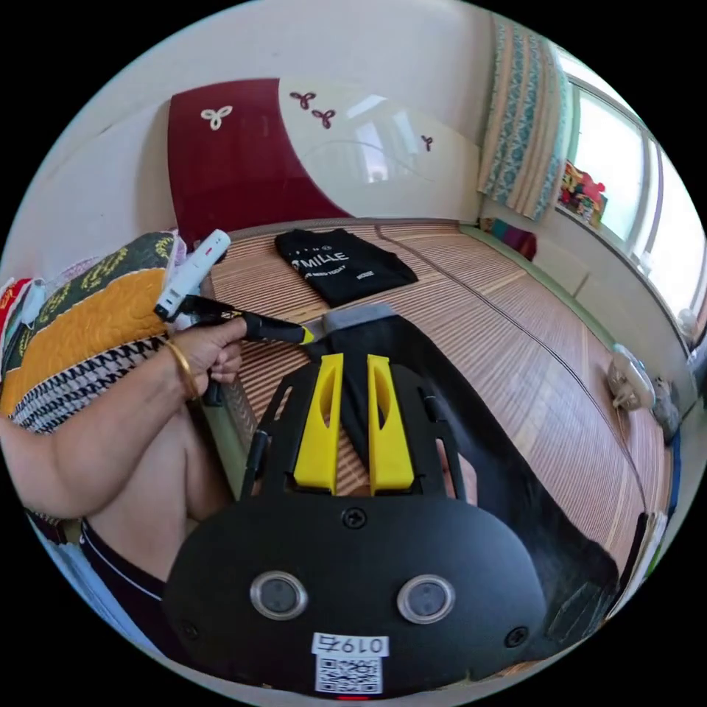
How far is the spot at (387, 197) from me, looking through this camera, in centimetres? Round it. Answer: Roughly 104 centimetres
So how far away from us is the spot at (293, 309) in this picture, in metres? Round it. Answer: Roughly 0.55 metres
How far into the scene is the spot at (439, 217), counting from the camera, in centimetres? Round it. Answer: Roughly 138 centimetres
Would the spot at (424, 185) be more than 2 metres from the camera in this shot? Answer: No
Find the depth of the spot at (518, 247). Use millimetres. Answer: Roughly 1458 millimetres
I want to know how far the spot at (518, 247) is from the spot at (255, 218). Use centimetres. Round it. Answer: Roughly 218 centimetres
